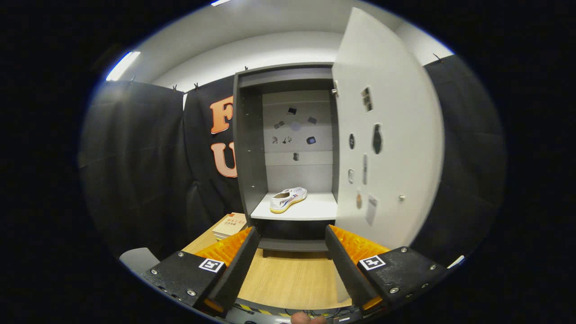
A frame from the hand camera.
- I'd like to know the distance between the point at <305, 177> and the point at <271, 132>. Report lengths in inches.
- 12.4 in
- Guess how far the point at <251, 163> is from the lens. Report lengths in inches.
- 22.5 in
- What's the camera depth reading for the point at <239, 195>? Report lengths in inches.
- 40.8 in
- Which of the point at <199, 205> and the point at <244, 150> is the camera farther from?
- the point at <199, 205>
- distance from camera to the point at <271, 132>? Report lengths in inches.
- 28.4 in
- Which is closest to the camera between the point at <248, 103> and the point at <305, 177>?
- the point at <248, 103>
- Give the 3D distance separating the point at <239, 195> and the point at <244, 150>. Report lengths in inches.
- 25.5 in
